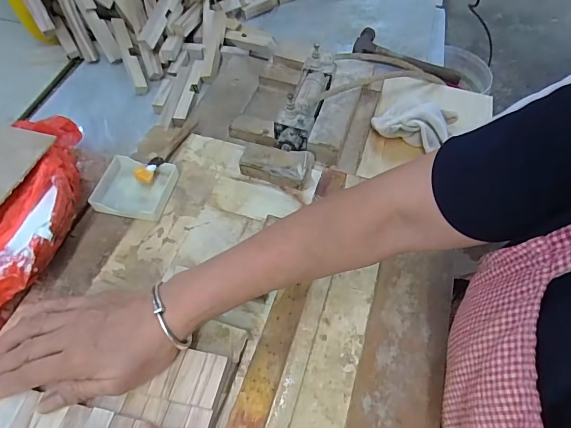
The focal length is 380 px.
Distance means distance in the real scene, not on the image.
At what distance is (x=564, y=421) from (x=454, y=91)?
1.724ft

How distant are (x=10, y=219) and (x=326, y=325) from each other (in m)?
0.314

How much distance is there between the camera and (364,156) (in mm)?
508

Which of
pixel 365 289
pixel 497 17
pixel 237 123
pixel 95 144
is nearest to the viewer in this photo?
pixel 365 289

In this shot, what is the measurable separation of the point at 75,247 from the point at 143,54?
1.152 ft

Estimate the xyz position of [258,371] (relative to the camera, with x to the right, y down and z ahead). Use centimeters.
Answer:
(-2.3, 13.7, 33.6)

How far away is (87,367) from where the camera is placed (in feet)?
0.953

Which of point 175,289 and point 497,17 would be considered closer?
point 175,289

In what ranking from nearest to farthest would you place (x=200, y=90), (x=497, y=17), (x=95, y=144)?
(x=95, y=144) < (x=200, y=90) < (x=497, y=17)

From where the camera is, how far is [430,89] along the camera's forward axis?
588 millimetres

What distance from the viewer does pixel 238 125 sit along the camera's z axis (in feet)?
1.674

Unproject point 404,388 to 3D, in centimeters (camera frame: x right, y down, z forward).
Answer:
(11.6, 16.9, 36.4)

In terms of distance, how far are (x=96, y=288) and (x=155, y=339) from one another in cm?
13.2

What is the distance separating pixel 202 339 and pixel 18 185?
0.225 meters

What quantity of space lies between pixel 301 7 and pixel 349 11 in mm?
94

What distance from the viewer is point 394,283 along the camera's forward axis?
1.391 ft

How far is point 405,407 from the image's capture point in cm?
35.5

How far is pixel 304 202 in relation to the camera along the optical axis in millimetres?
452

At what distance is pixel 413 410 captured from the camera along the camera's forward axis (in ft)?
1.159

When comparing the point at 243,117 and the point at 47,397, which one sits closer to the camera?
the point at 47,397

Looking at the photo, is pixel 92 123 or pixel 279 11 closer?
pixel 92 123

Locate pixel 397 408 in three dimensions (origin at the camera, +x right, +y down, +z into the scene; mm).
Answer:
(106, 184, 355)

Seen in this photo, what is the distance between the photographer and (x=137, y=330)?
0.986 ft
